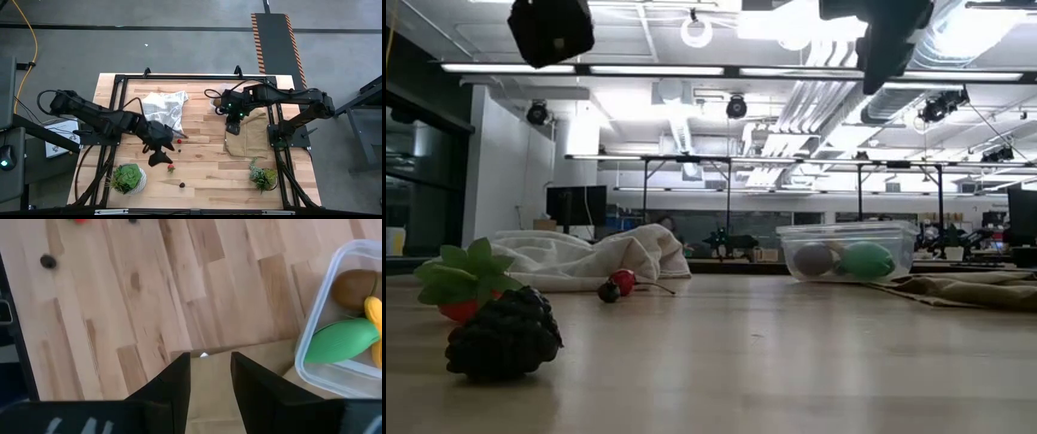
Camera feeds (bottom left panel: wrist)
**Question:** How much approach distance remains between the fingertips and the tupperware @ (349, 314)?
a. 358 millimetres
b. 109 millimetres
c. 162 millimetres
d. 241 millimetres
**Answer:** c

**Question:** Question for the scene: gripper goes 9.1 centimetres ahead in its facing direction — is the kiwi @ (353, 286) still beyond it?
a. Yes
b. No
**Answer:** a

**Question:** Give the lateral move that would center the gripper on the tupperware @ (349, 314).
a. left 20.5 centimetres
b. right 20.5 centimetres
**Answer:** b

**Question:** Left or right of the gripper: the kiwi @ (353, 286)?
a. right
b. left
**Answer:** a

